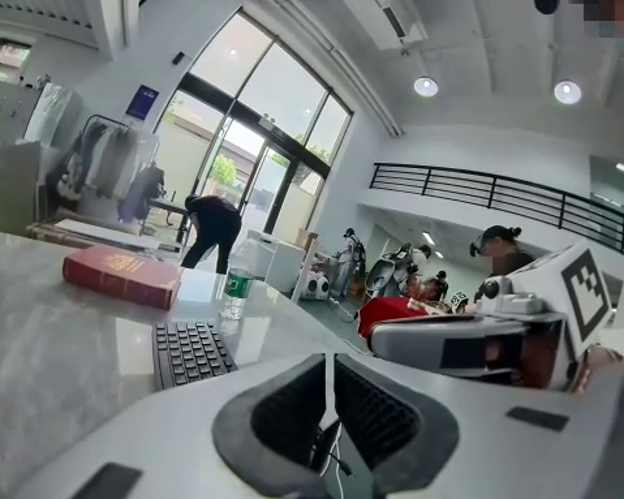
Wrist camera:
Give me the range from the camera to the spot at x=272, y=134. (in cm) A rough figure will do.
Estimated at 347 cm.
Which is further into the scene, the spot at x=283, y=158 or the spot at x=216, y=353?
It would be the spot at x=283, y=158.
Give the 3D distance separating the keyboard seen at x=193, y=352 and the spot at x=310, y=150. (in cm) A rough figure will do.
approx 451 cm
